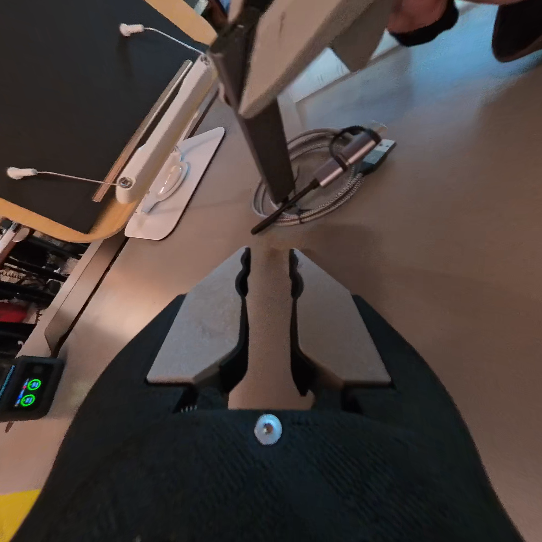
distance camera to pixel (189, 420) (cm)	5.1
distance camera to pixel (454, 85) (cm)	18.8
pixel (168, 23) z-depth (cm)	28.5
